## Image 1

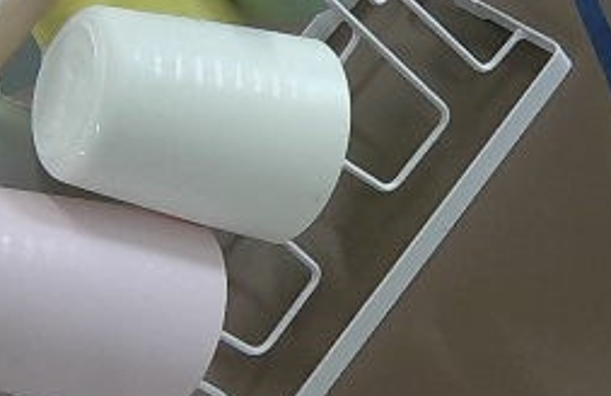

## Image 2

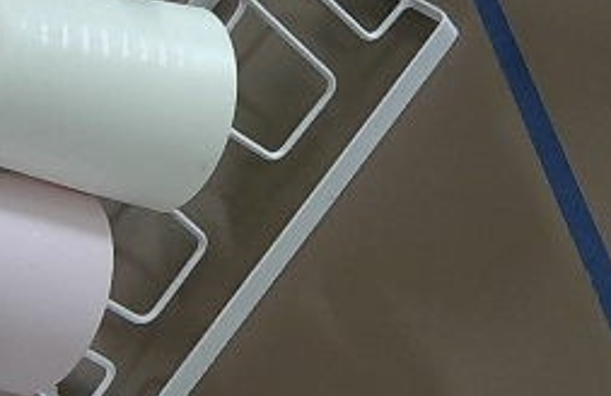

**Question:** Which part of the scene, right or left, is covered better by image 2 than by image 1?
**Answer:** Right.

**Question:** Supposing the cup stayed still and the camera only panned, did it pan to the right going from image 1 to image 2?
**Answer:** Yes.

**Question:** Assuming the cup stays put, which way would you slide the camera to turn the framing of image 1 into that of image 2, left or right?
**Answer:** Right.

